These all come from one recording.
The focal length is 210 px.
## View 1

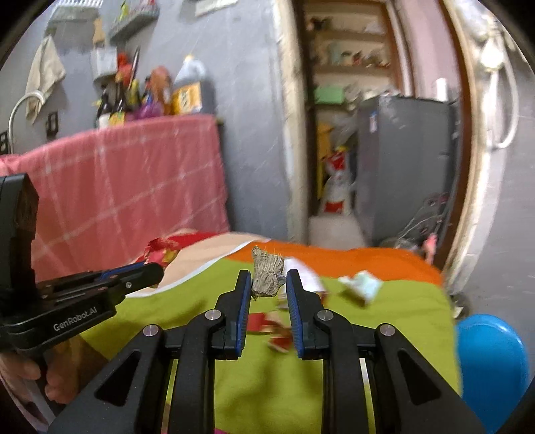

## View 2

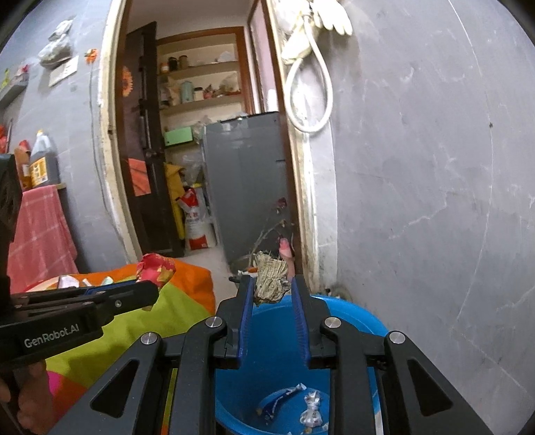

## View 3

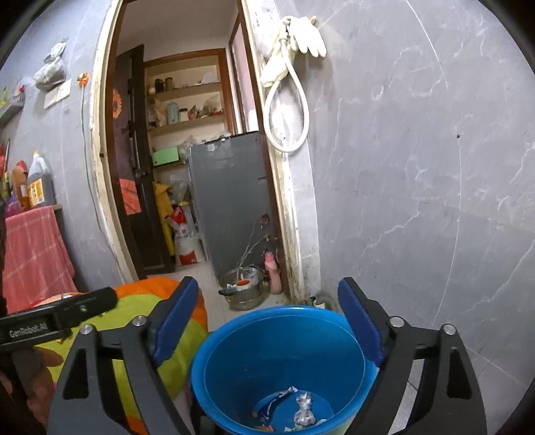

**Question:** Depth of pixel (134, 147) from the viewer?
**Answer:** ~123.7 cm

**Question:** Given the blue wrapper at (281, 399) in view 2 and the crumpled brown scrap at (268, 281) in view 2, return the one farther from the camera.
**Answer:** The blue wrapper

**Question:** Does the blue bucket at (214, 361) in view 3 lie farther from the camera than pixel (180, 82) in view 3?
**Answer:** No

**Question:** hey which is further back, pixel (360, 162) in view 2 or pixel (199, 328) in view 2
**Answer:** Pixel (360, 162) in view 2

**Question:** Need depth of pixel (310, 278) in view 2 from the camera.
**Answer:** ~91.3 cm

